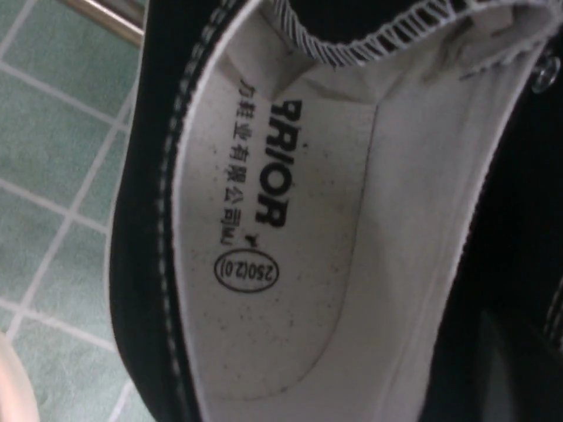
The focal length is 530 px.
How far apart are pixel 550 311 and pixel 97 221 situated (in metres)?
0.169

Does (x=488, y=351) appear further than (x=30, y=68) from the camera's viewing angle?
No

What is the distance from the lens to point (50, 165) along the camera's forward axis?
0.689 feet

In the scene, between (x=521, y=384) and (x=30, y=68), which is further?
(x=30, y=68)

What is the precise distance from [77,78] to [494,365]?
18.6 centimetres

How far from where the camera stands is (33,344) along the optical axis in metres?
0.205

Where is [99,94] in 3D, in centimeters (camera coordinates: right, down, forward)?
(-7.3, -4.7, 21.6)

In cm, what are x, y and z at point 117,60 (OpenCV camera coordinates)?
(-6.6, -6.1, 21.9)

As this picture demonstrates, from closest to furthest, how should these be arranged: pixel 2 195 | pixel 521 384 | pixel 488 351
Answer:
pixel 521 384, pixel 488 351, pixel 2 195

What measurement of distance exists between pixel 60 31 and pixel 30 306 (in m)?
0.108

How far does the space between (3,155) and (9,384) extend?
0.085 meters

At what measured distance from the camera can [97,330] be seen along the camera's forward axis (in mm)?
210

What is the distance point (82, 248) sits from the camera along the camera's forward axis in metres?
0.211

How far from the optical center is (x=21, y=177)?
0.207m

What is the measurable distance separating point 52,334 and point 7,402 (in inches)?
1.27

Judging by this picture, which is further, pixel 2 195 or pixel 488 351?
pixel 2 195

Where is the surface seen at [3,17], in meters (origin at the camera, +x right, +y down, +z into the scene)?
(-0.107, -0.074, 0.208)

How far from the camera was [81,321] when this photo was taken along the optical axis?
209mm

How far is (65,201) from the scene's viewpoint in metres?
0.211

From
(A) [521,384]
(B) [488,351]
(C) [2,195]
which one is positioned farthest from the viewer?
(C) [2,195]

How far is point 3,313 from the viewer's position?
0.202 metres

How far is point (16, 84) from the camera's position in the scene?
0.208 metres
